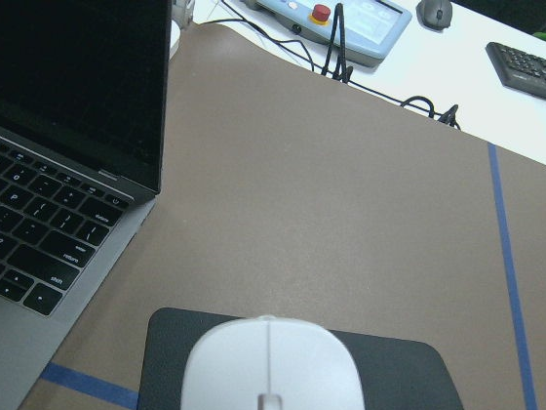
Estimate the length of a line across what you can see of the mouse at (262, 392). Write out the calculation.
True size ≈ 4.9 cm
Opposite edges: (181, 392), (362, 392)
Apparent size = 362 - 181 = 181 px
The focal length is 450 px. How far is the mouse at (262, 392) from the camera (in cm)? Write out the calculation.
Depth = focal length × true size / apparent size = 450 × 4.9 / 181 = 12.2 cm
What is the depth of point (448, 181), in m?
0.46
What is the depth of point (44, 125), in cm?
32.0
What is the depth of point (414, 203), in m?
0.42
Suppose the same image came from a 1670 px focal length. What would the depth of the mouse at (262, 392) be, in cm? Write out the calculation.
Depth = focal length × true size / apparent size = 1670 × 4.9 / 181 = 45.2 cm
